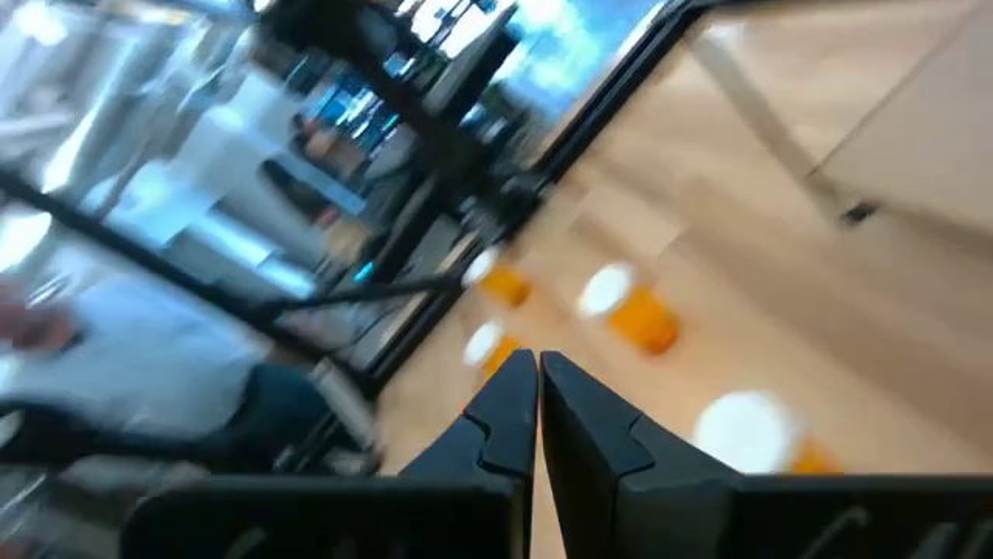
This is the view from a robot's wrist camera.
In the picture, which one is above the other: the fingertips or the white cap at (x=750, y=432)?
the fingertips

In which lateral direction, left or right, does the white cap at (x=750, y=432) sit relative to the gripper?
right

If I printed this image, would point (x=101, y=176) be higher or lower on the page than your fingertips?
higher

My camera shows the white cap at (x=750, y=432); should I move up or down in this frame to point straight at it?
down

